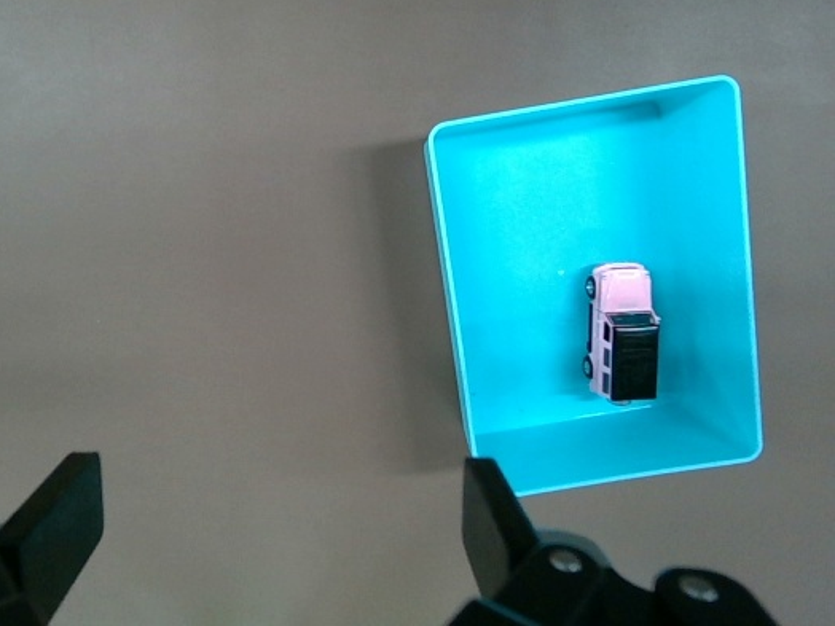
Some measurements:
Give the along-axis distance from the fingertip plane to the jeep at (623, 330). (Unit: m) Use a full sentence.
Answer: The remaining forward travel before the fingers are even with the jeep at (623, 330) is 0.349 metres.
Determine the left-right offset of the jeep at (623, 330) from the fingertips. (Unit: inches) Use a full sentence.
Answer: The left/right displacement of the jeep at (623, 330) relative to the tool tip is 10.4 inches right.
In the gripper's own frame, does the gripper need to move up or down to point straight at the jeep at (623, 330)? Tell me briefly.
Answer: Go down.
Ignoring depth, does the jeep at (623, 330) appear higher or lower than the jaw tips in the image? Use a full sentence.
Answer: The jeep at (623, 330) is higher in the image.
